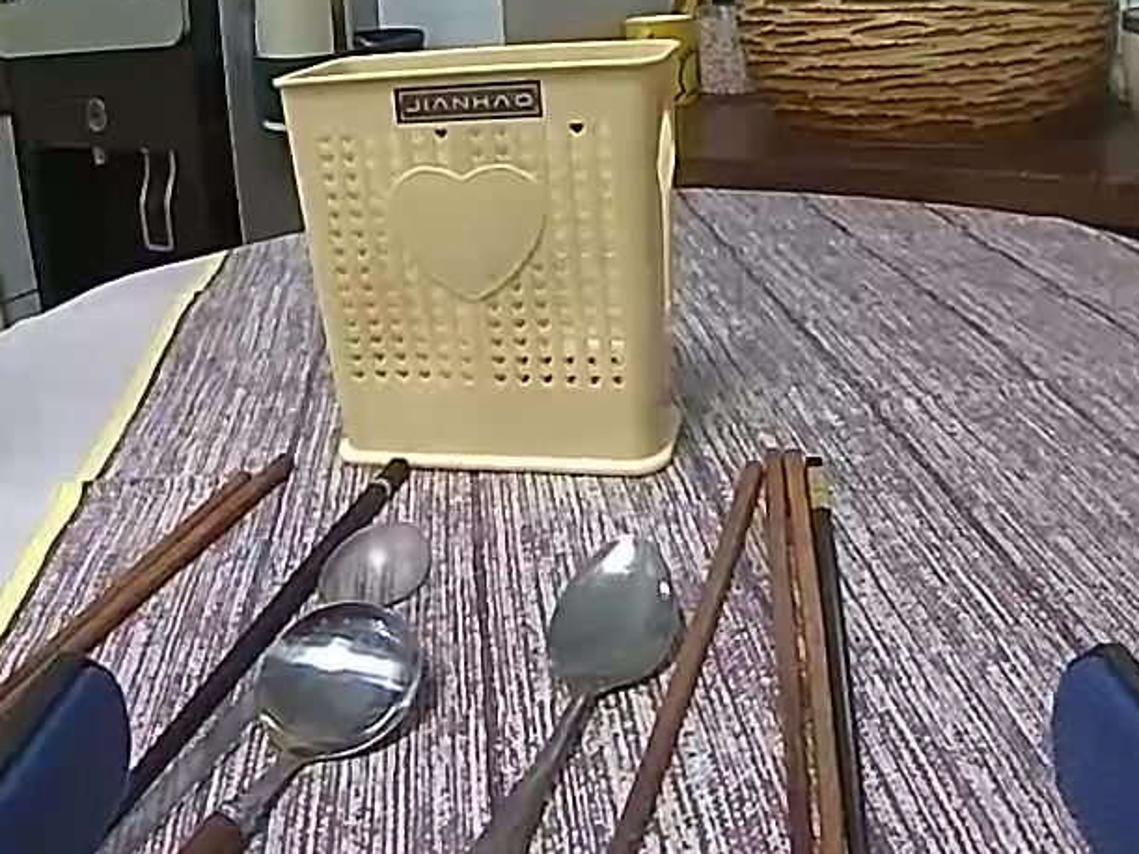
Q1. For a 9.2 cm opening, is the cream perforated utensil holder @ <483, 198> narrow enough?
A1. no

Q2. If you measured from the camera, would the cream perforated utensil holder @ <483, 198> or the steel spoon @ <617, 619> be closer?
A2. the steel spoon

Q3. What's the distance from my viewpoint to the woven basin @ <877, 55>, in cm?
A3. 93.9 cm

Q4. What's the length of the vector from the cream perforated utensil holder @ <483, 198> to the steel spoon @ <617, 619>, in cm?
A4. 15.9 cm

